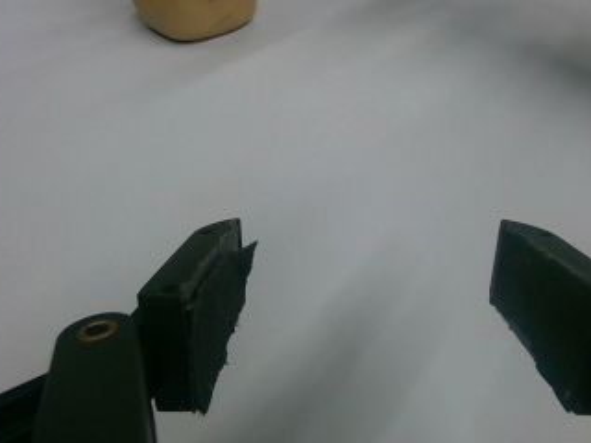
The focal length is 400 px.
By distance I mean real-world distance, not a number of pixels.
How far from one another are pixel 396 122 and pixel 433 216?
74mm

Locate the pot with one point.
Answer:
[194,17]

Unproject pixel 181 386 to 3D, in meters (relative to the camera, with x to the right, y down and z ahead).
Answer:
(-0.020, 0.029, 0.071)

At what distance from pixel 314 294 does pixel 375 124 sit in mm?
124

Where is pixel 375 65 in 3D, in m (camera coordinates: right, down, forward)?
(0.059, -0.113, 0.285)

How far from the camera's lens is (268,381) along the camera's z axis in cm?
15.4

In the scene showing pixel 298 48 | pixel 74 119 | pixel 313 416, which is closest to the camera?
pixel 313 416

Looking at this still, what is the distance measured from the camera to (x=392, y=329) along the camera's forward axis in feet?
0.56

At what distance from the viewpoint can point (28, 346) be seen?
15.6cm

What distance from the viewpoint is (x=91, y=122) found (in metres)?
0.23

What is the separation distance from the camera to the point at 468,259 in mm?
194

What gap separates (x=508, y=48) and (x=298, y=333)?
0.31 meters

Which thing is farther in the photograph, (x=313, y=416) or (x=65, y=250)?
(x=65, y=250)

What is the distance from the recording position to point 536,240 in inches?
3.28

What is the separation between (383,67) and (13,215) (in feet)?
0.78

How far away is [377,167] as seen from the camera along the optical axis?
0.23m

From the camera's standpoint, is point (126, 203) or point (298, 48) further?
point (298, 48)

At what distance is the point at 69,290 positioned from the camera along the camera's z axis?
0.17 m
